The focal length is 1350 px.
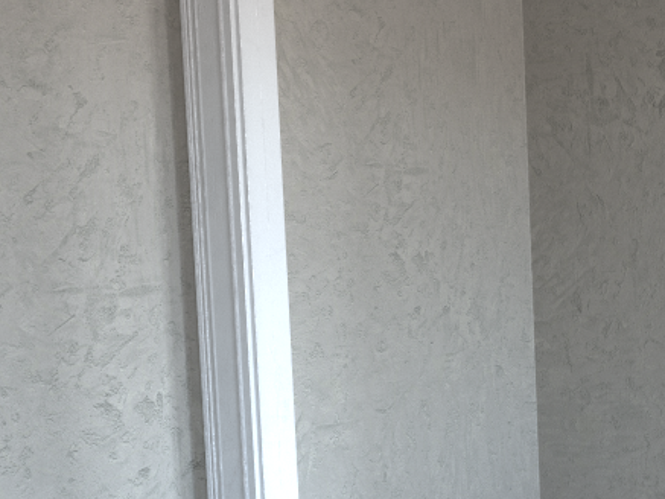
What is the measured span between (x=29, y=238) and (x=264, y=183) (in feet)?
2.51

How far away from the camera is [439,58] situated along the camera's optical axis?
5.67 metres

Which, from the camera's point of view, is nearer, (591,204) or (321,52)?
(321,52)

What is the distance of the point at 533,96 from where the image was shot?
6.24 m

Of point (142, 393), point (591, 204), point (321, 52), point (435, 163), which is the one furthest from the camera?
point (591, 204)

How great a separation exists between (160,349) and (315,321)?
806 millimetres

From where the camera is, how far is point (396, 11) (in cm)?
543

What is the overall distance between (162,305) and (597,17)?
108 inches

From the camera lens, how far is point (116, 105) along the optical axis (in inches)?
164

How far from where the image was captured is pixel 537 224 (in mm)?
6232

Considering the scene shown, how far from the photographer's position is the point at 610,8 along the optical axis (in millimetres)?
6002

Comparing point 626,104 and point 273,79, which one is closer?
point 273,79

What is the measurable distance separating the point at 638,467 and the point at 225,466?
7.96 ft

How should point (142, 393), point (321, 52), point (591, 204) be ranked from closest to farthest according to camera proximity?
point (142, 393) → point (321, 52) → point (591, 204)

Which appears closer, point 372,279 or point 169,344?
point 169,344

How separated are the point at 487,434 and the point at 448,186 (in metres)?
1.11

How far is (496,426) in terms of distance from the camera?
5.95 meters

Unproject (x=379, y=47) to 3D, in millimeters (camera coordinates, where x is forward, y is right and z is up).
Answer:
(5319, 187, 778)

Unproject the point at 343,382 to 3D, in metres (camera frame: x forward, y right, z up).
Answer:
(5.03, 0.04, -0.50)

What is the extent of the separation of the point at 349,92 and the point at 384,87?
0.78ft

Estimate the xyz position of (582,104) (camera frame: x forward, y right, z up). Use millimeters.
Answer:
(6092, 1127, 654)

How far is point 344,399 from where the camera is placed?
16.5 feet

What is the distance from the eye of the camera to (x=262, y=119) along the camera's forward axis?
4.27 m
